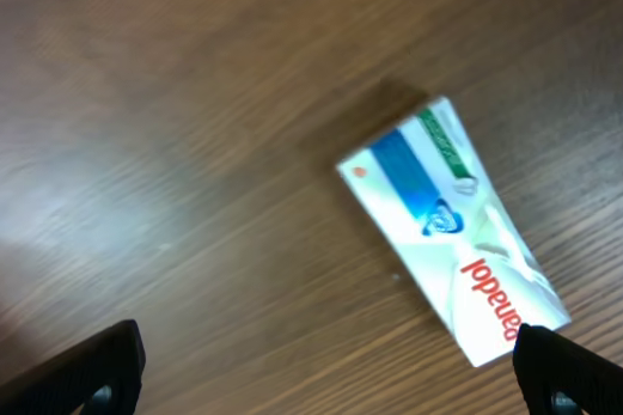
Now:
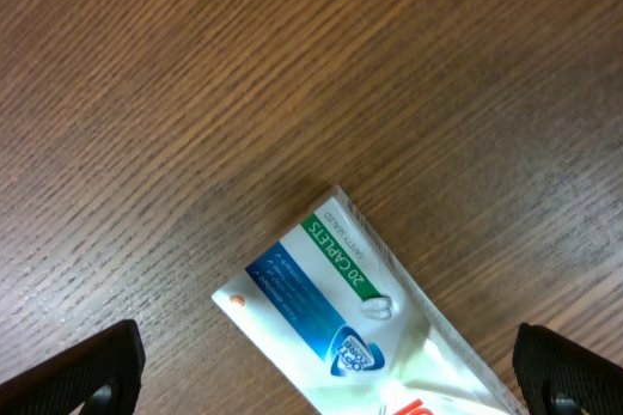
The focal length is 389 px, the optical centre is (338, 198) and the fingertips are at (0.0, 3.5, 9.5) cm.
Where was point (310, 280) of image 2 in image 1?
[418, 160]
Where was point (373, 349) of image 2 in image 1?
[457, 217]
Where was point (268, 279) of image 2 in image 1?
[386, 156]
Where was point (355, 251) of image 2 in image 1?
[458, 141]
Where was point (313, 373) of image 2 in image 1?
[408, 232]
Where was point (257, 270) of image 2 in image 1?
[379, 149]
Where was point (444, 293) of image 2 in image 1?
[505, 189]
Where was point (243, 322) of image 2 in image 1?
[361, 189]
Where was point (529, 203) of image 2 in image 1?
[582, 127]
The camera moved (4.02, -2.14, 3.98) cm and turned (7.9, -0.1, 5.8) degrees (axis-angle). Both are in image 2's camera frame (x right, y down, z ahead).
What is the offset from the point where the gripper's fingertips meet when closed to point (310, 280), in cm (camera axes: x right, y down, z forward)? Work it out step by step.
In image 1: (418, 160)
Lens distortion: small
Corrected for the turn = (418, 160) rotated by (-7.9, 0.1, -5.8) degrees = (417, 206)
Parallax in x = 417 - 310 = 107 px
Pixels from centre = 417 - 338 = 79 px
Depth = (focal length · move right - pixels from centre · move ahead) / parallax = (389 · 4.02 - 79 · 3.98) / 107 = (1563.78 - 314.42) / 107 = 1249.36 / 107 = 11.7 cm
Right of the camera = (x - centre x) · depth / focal length = (310 - 338) · 11.7 / 389 = -0.8 cm
Down from the camera = (y - centre y) · depth / focal length = (280 - 198) · 11.7 / 389 = 2.5 cm
Offset = (right, down, depth) - fingertips = (-0.8, 2.5, 11.7) - (0.0, 3.5, 9.5) = (-0.8, -1.0, 2.2) cm
Would the fingertips close on that exact spot? no
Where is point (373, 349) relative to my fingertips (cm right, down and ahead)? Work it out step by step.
In image 1: (457, 217)
Lens distortion: small
Corrected for the turn = (457, 217) rotated by (-7.9, 0.1, -5.8) degrees = (464, 259)
Parallax in x = 464 - 373 = 91 px
Pixels from centre = 464 - 338 = 126 px
Depth = (focal length · move right - pixels from centre · move ahead) / parallax = (389 · 4.02 - 126 · 3.98) / 91 = (1563.78 - 501.48) / 91 = 1062.3 / 91 = 11.7 cm
Right of the camera = (x - centre x) · depth / focal length = (373 - 338) · 11.7 / 389 = 1.1 cm
Down from the camera = (y - centre y) · depth / focal length = (349 - 198) · 11.7 / 389 = 4.5 cm
Offset = (right, down, depth) - fingertips = (1.1, 4.5, 11.7) - (0.0, 3.5, 9.5) = (1.1, 1.0, 2.2) cm
Would the fingertips close on that exact spot? no
